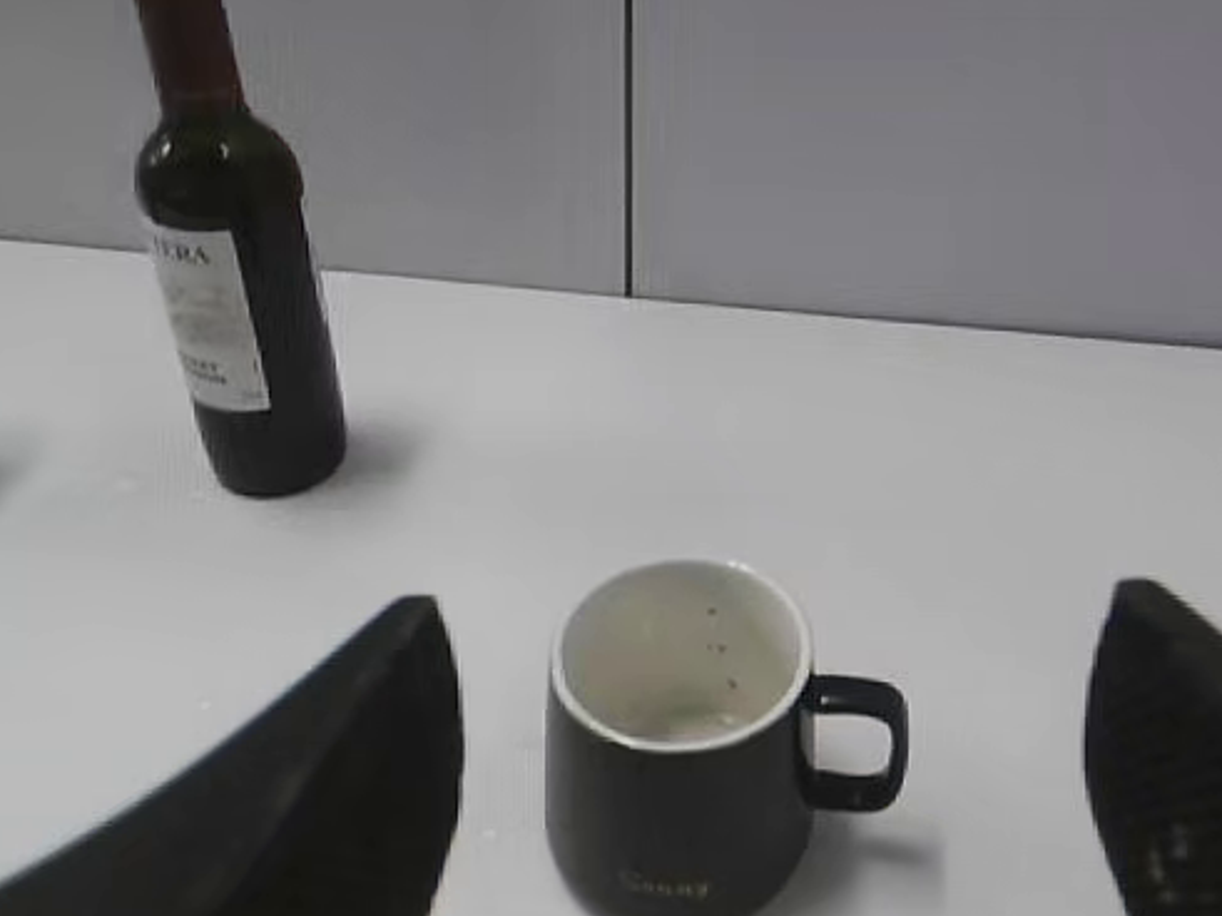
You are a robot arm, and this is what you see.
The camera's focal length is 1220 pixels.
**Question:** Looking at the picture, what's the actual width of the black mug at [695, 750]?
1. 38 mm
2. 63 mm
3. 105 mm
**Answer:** 3.

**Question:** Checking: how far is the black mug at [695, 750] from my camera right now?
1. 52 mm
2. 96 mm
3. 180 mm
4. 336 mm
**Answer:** 4.

